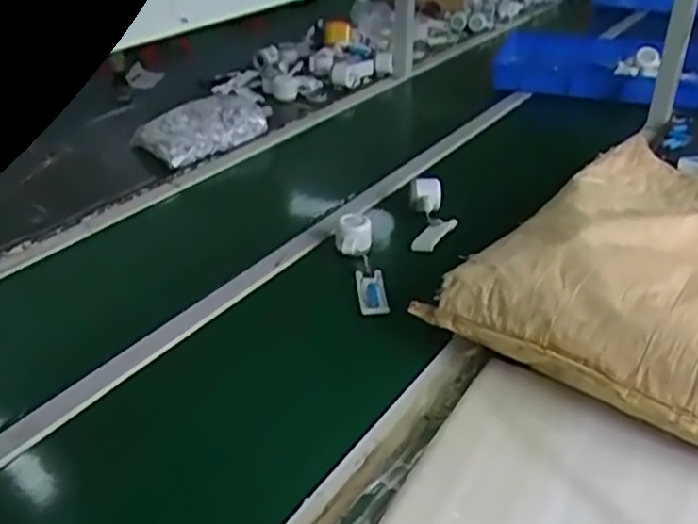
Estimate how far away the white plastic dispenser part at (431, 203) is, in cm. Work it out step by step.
Opposite edges: (430, 177), (432, 252)
True span ≈ 12.5 cm
Span in pixels = √((432 - 430)² + (252 - 177)²) = 75 px
Focal length ≈ 690 px
Distance = focal length × true span / span in pixels = 690 × 12.5 / 75 = 115.0 cm
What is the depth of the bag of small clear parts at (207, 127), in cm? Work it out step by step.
Opposite edges: (132, 147), (254, 101)
True span ≈ 27.8 cm
Span in pixels = √((254 - 132)² + (147 - 101)²) = 130 px
Distance = focal length × true span / span in pixels = 690 × 27.8 / 130 = 147.6 cm
